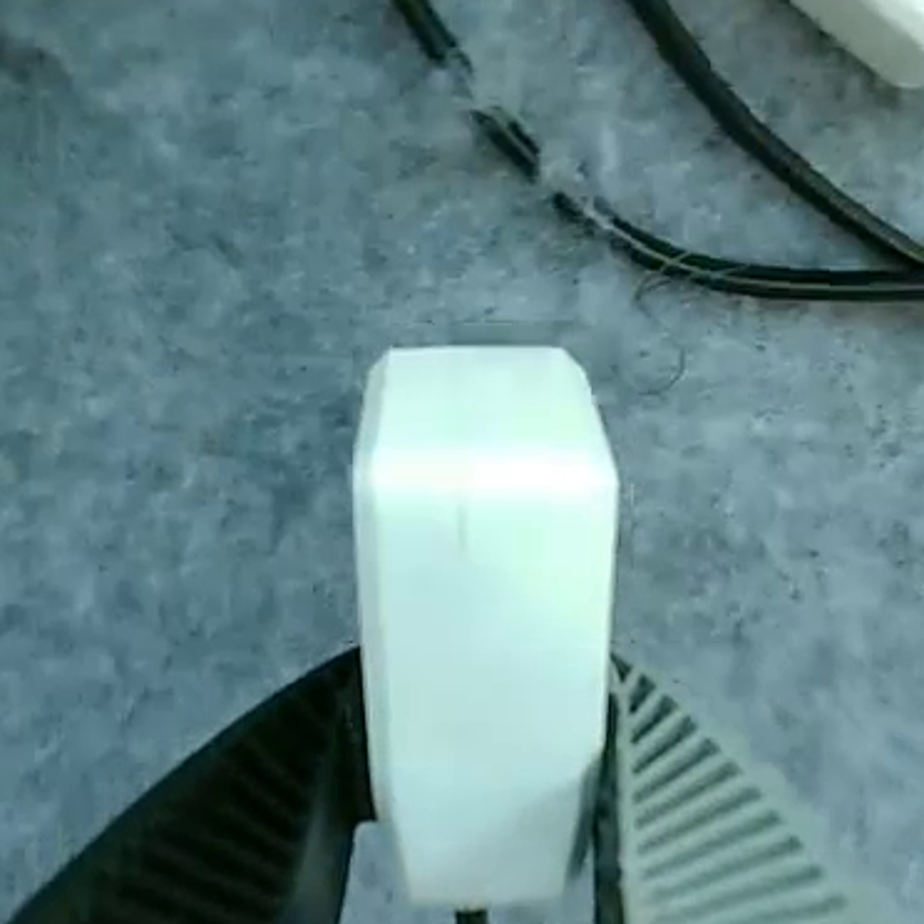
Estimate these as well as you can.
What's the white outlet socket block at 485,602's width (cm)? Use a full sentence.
To grasp the white outlet socket block at 485,602, the gripper must open about 2.3 cm.
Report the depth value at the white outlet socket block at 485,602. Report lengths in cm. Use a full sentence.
Along the camera's viewing axis, the white outlet socket block at 485,602 is 10.1 cm out.
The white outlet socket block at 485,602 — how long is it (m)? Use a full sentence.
The longest side of the white outlet socket block at 485,602 is approximately 0.059 m.
